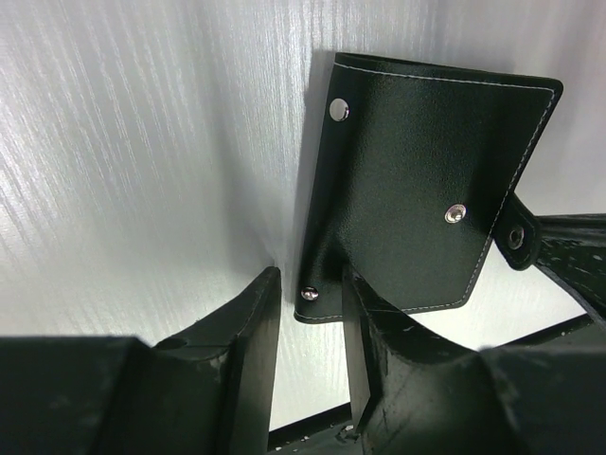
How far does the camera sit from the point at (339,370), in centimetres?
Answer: ~19.5 centimetres
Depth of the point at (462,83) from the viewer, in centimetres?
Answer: ~12.0 centimetres
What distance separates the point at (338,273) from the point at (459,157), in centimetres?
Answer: ~6.4 centimetres
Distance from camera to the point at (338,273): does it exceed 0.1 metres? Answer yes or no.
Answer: yes
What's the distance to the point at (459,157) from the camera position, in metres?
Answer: ~0.134 metres
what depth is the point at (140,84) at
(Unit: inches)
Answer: ~4.1 inches
